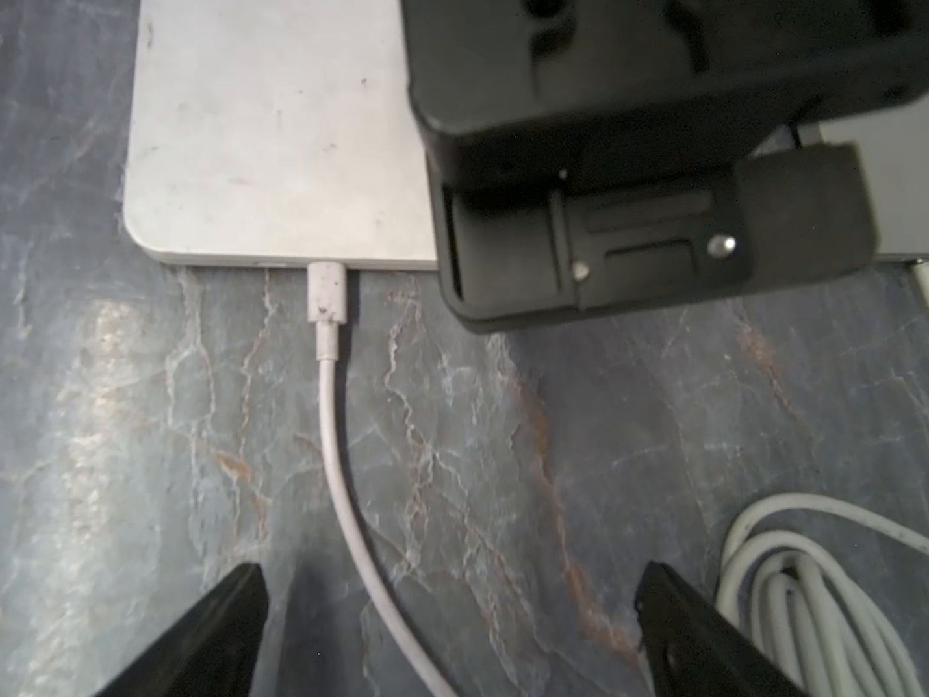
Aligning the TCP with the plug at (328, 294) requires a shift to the left.
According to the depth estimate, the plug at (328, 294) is 12.3 cm from the camera.
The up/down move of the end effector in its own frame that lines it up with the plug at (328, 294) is 4.5 cm up.
